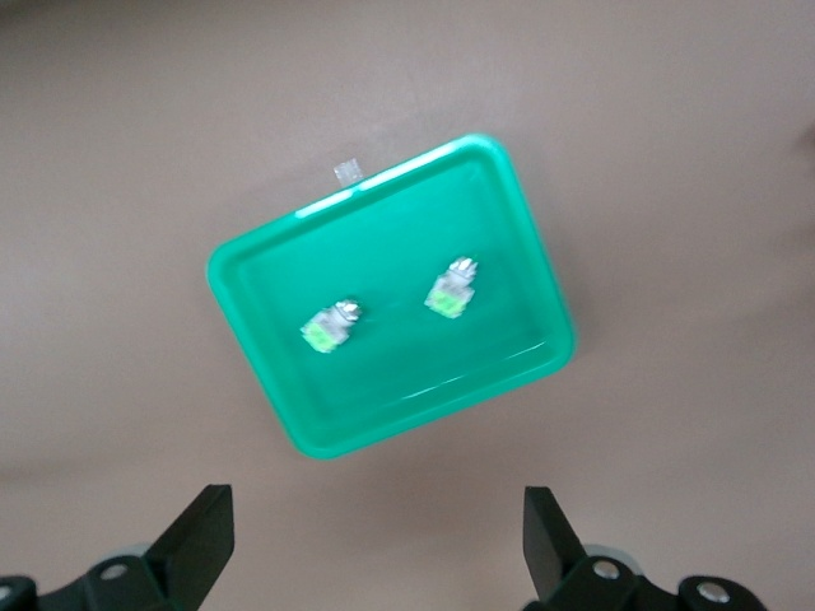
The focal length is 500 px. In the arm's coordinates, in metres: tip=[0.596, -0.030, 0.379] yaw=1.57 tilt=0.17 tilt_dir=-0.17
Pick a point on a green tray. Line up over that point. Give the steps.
Green tray: pixel (375, 242)
Where the gripper would land: (411, 278)
Offset right in the picture: about -0.038 m
Offset up in the picture: about 0.039 m
Picture right, in the arm's axes = (cos(yaw), sin(yaw)) = (cos(1.57), sin(1.57)) = (0.001, 1.000)
Picture up, in the arm's axes = (-sin(yaw), cos(yaw)) = (-1.000, 0.001)
Move = offset right * picture right + offset up * picture up = -0.038 * (0.001, 1.000) + 0.039 * (-1.000, 0.001) = (-0.039, -0.038) m
New position = tip + move = (0.596, -0.030) + (-0.039, -0.038) = (0.557, -0.068) m
Distance to move = sqrt((-0.039)^2 + (-0.038)^2) = 0.054 m
Lined up before moving (within 0.02 m)? 0.054 >= 0.02, so no
